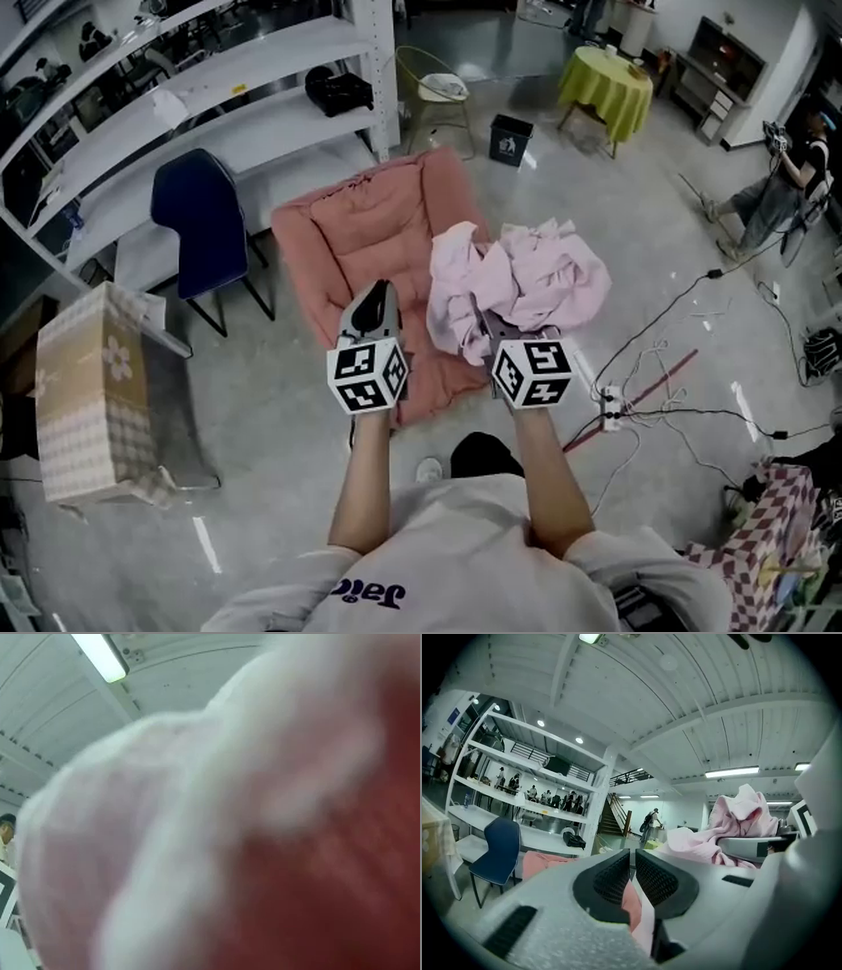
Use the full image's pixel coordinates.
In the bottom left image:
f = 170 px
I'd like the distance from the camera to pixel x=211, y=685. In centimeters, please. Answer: ~158.0 centimeters.
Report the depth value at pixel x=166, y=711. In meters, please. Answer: ~1.877 meters.
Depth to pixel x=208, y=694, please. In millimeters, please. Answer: ~1677 millimeters.
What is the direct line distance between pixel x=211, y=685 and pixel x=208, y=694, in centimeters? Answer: ~11.0 centimeters.
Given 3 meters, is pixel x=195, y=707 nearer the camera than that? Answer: Yes.
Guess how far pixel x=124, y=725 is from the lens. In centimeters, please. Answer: ~196.8 centimeters.
